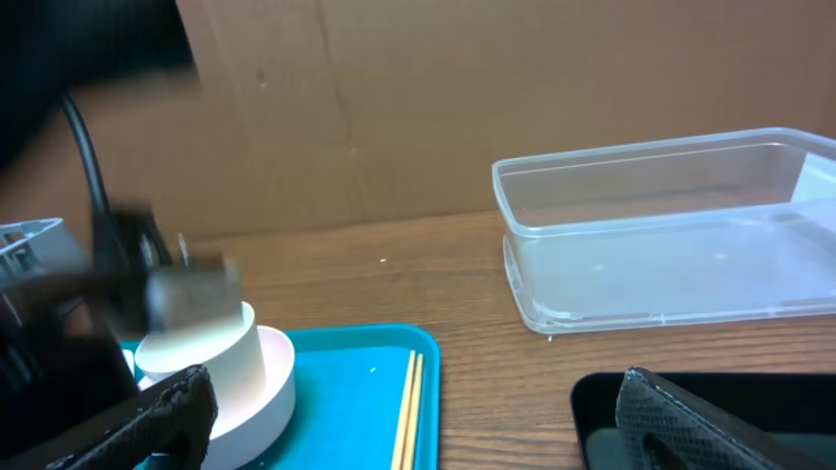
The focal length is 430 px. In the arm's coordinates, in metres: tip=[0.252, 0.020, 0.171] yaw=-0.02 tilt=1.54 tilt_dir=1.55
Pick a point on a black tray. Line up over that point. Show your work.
Black tray: at (781, 402)
Going straight down, the gripper lands: below the image
Gap right in the image ≈ 0.196 m
Gap up in the image ≈ 0.110 m
Image right, in the arm's axes = (cos(yaw), sin(yaw)) = (cos(-0.02), sin(-0.02)) = (1.000, -0.020)
Image up, in the arm's axes = (-sin(yaw), cos(yaw)) = (0.020, 1.000)
Move = gap right × image right + gap up × image up = 0.196 × (1.000, -0.020) + 0.110 × (0.020, 1.000) = (0.198, 0.106) m
Target = tip + move = (0.252, 0.020) + (0.198, 0.106) = (0.450, 0.126) m
Distance to move = √(0.198² + 0.106²) = 0.225 m
Lined up before moving (within 0.02 m)? 0.225 ≥ 0.02, so no
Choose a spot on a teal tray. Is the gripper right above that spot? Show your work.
Teal tray: at (353, 358)
Going straight down, the gripper lands: below the image
Gap right in the image ≈ -0.082 m
Gap up in the image ≈ 0.218 m
Image right, in the arm's axes = (cos(yaw), sin(yaw)) = (cos(-0.02), sin(-0.02)) = (1.000, -0.020)
Image up, in the arm's axes = (-sin(yaw), cos(yaw)) = (0.020, 1.000)
Move = gap right × image right + gap up × image up = -0.082 × (1.000, -0.020) + 0.218 × (0.020, 1.000) = (-0.078, 0.220) m
Target = tip + move = (0.252, 0.020) + (-0.078, 0.220) = (0.174, 0.240) m
Distance to move = √((-0.078)² + 0.220²) = 0.233 m
Lined up (within 0.02 m)? 0.233 ≥ 0.02, so no
